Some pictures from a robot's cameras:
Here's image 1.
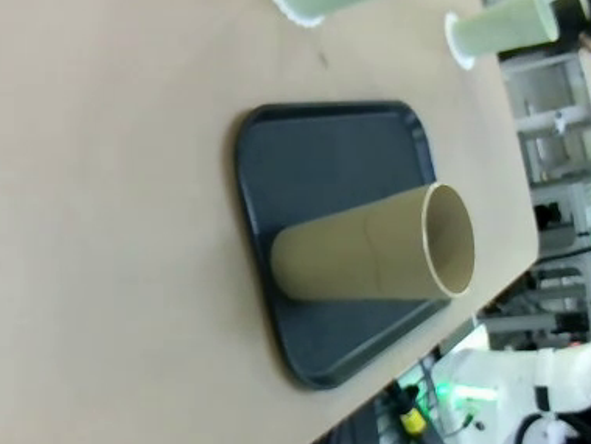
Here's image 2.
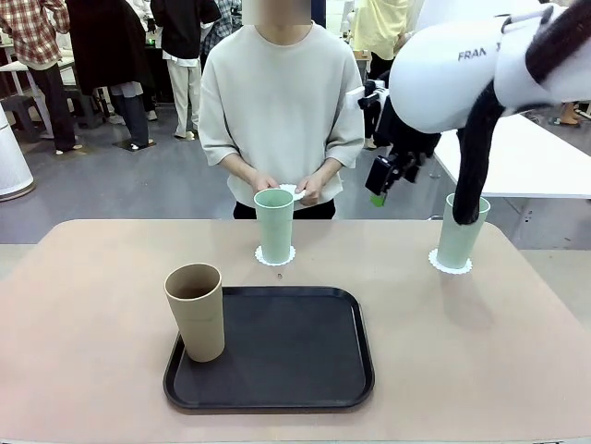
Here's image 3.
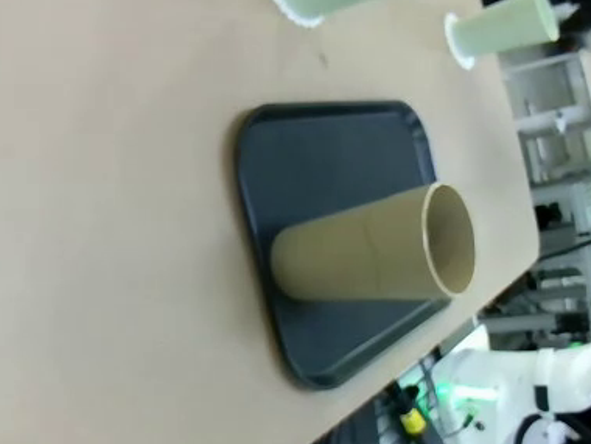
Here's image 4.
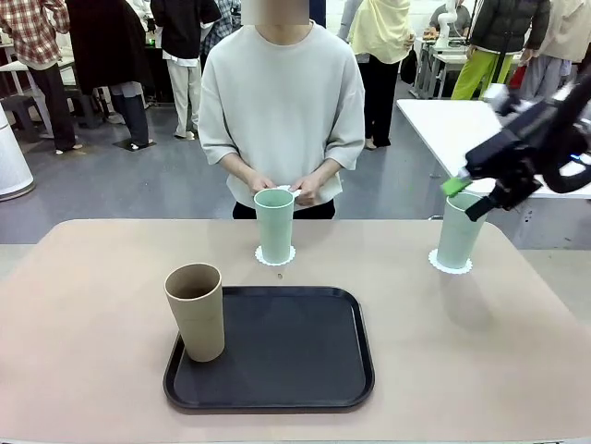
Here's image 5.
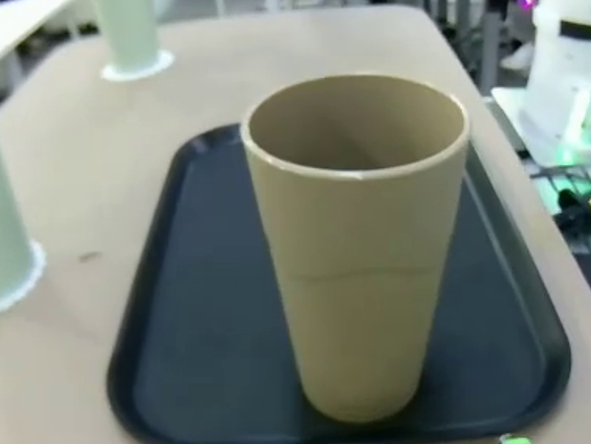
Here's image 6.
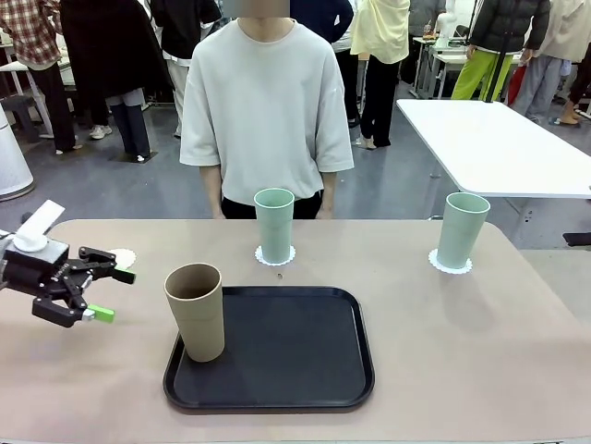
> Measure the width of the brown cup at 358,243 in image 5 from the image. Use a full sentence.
To fit around the brown cup at 358,243 in image 5, the fingers should spread 7.4 cm.
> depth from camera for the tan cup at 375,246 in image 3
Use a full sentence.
The depth of the tan cup at 375,246 in image 3 is 40.3 cm.
